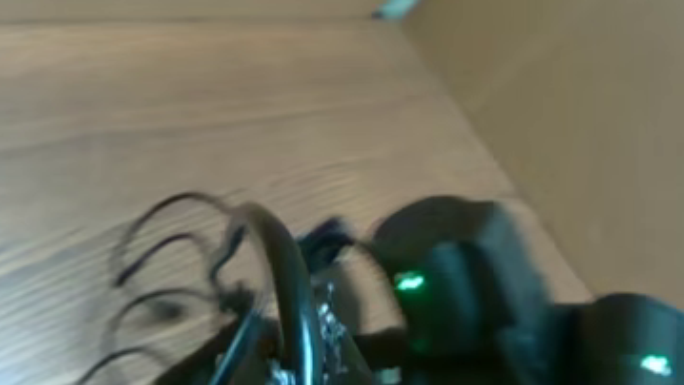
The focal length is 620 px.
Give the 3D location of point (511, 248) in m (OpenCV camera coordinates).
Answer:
(0.081, 0.026, 0.307)

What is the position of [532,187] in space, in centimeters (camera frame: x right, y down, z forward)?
(30.6, -1.0, 101.9)

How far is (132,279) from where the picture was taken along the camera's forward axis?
574mm

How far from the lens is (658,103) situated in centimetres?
86.6

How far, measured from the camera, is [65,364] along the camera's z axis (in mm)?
503

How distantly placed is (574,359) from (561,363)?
0.034 ft

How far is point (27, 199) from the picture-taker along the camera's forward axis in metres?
0.55

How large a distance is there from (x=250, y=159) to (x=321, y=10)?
1.112ft

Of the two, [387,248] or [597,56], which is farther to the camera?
[597,56]

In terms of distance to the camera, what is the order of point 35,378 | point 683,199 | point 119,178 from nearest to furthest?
1. point 35,378
2. point 119,178
3. point 683,199

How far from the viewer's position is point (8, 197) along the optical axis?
544 mm

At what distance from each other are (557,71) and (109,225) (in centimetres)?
69.5

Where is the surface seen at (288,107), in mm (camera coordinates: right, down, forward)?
(-73, -115, 828)

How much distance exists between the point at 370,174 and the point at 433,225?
21.37 inches

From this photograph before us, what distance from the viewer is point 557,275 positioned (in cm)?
97.2

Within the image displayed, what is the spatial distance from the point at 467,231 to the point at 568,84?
728 mm

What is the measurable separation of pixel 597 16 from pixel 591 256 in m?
0.36

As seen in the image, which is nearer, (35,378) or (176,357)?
(35,378)

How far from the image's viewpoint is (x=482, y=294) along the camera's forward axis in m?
0.30

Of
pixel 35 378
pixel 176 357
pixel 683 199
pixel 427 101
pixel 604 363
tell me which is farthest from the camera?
pixel 427 101

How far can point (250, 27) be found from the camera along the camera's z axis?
0.87 m

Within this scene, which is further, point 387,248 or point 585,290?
point 585,290

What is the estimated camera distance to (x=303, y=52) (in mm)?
915
